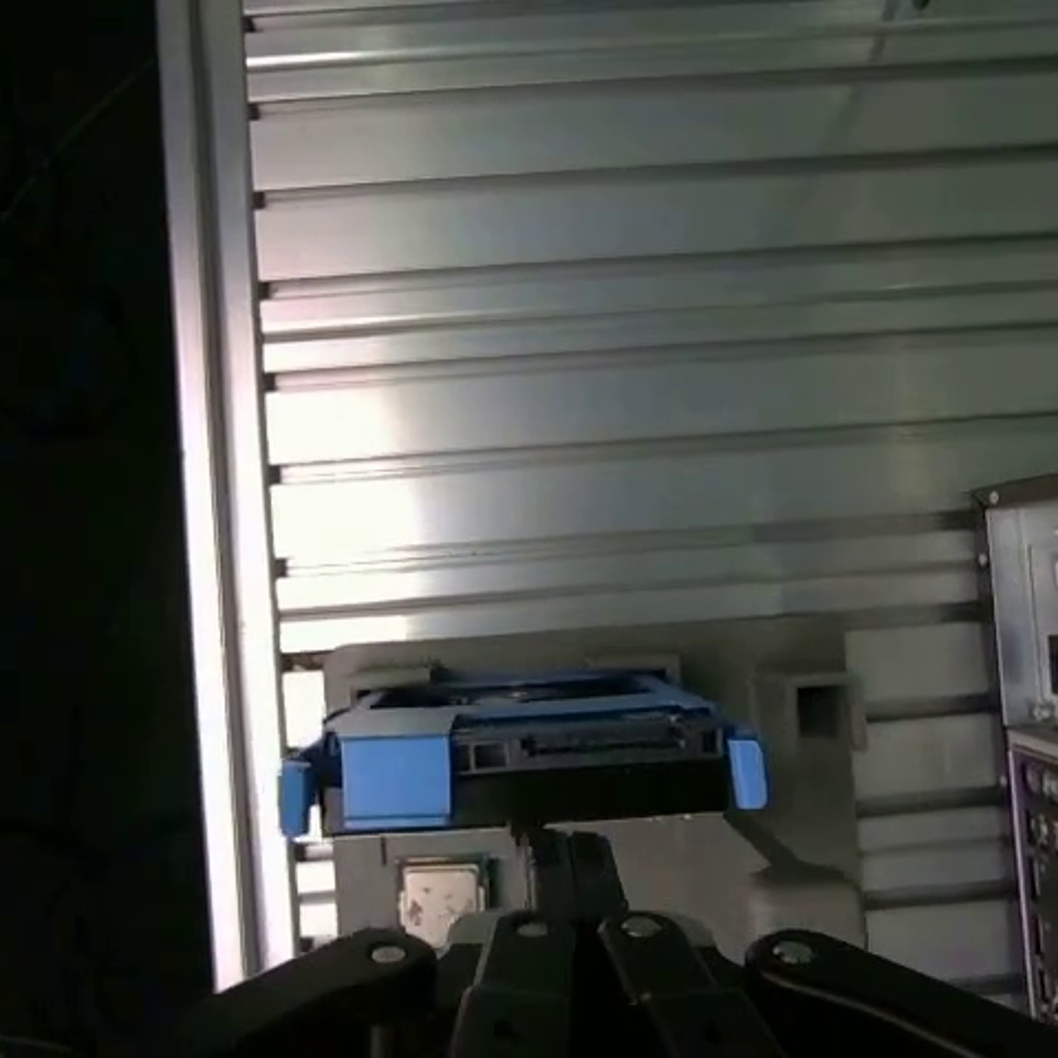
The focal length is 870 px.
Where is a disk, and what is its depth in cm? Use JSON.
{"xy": [523, 757], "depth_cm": 21.4}
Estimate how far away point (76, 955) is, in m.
1.18
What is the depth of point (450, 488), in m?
0.37
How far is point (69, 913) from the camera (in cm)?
117.8
